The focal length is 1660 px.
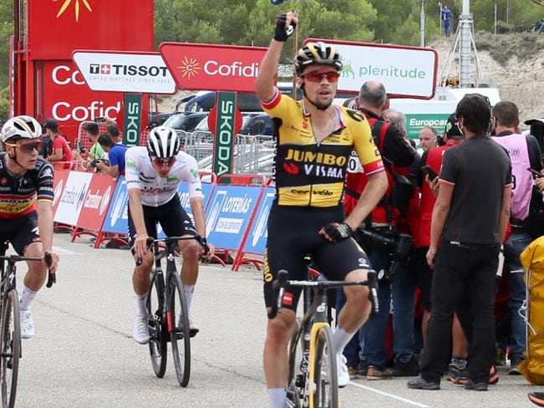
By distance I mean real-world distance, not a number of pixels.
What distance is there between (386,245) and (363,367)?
105cm

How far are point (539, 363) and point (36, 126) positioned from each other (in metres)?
3.92

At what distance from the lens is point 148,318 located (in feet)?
40.8

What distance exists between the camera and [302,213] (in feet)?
27.7

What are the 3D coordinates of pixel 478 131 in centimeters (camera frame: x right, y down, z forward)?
(144, -51, 1158)

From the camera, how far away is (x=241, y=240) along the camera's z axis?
23.6 meters

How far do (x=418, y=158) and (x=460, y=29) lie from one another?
46.2m

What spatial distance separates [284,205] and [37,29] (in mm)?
25252

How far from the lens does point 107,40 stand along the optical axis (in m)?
33.5

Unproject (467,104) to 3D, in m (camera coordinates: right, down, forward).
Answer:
(1.34, -0.68, 11.37)

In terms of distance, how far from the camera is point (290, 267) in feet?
27.7

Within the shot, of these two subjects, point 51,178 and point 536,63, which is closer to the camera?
point 51,178

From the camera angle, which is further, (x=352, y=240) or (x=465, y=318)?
(x=465, y=318)

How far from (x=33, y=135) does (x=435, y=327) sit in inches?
121

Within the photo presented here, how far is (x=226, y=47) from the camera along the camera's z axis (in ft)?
97.0

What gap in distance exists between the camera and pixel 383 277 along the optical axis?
12.3 meters

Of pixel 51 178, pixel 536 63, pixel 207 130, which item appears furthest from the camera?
pixel 536 63

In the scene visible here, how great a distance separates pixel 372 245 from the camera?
12.1 meters

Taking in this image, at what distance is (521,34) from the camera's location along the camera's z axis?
259 feet

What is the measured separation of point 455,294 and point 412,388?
75cm

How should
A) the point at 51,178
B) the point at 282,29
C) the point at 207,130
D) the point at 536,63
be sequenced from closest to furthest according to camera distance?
1. the point at 282,29
2. the point at 51,178
3. the point at 207,130
4. the point at 536,63

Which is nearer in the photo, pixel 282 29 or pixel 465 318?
pixel 282 29

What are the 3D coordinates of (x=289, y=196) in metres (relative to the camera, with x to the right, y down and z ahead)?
(0.09, -0.04, 8.47)
